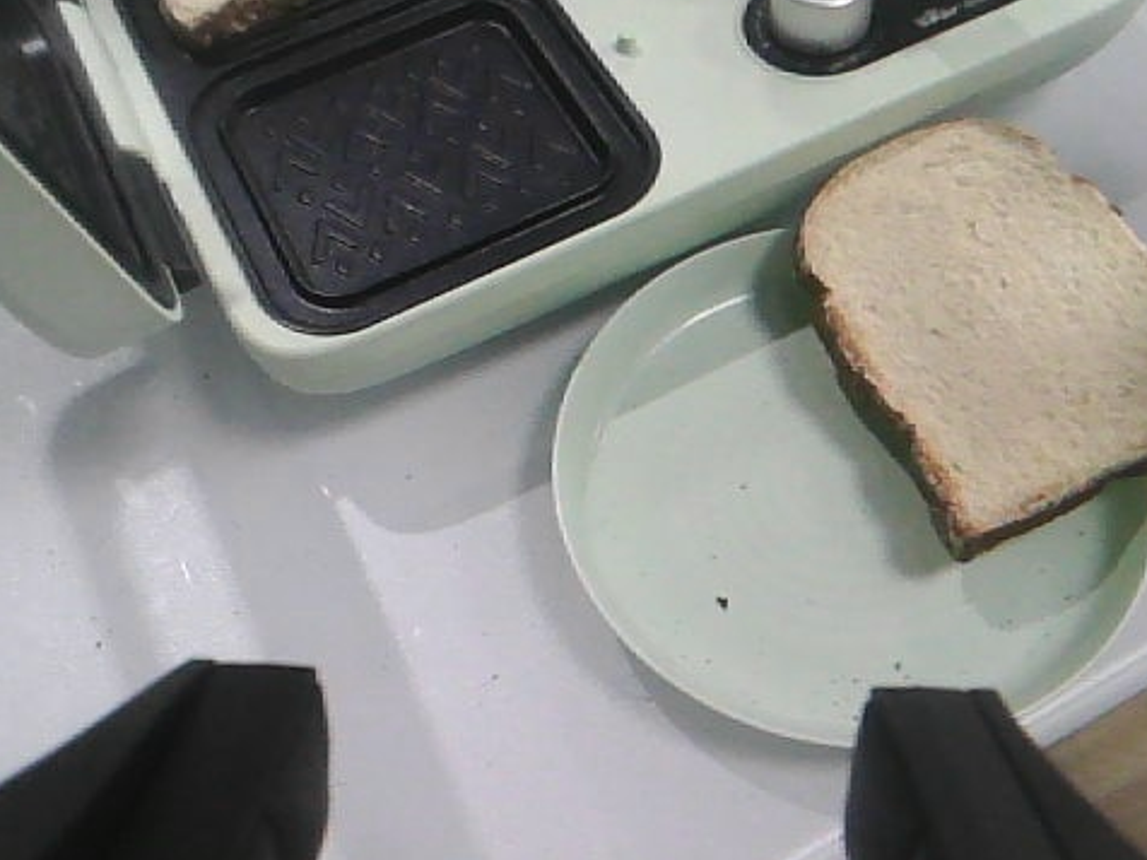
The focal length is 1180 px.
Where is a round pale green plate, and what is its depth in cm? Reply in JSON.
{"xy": [755, 545], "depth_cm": 37.5}
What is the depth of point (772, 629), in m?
0.361
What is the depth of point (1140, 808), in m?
1.129
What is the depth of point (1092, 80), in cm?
46.4
